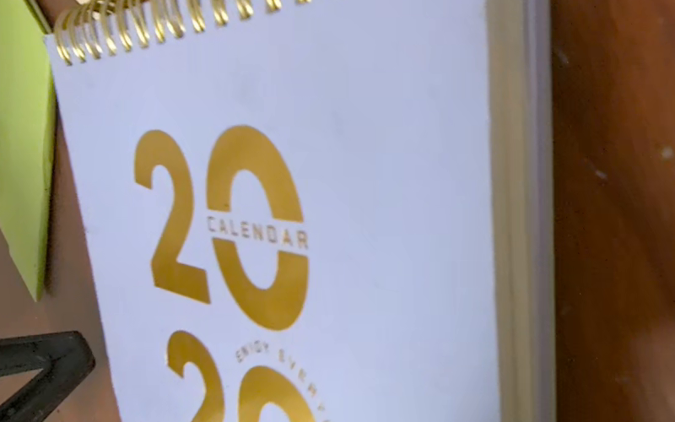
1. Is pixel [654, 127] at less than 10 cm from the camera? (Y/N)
Y
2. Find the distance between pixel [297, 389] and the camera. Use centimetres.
10.7 cm
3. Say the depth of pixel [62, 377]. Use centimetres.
26.6 cm
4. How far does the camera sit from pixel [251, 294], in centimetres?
11.4 cm
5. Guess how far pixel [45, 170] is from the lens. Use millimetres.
289 mm
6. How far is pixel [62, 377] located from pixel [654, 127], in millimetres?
256 mm
